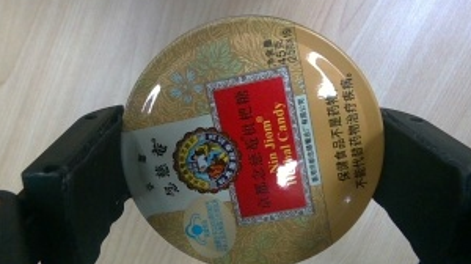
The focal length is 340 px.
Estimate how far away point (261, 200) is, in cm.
9.0
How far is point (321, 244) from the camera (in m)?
0.093
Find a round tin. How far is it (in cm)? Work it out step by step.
Location: (251, 135)
Opposite edges: (123, 143), (382, 143)
Size in pixels = 382 − 123 = 259 px
Real size ≈ 6.8 cm
Distance = focal length × real size / size in pixels = 340 × 6.8 / 259 = 8.9 cm
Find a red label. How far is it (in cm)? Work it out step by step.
Location: (251, 104)
Opposite edges: (247, 84), (275, 212)
Size in pixels = √((275 − 247)² + (212 − 84)²) = 131 px
Real size ≈ 3.5 cm
Distance = focal length × real size / size in pixels = 340 × 3.5 / 131 = 9.1 cm
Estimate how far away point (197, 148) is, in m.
0.088
